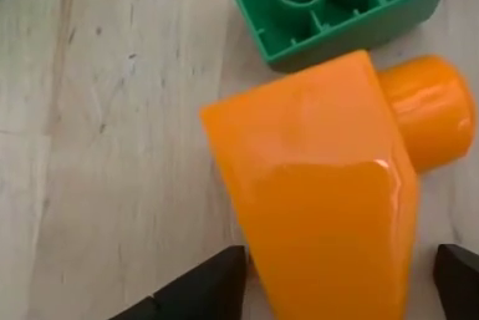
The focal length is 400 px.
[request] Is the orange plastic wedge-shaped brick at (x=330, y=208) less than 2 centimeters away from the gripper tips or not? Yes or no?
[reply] no
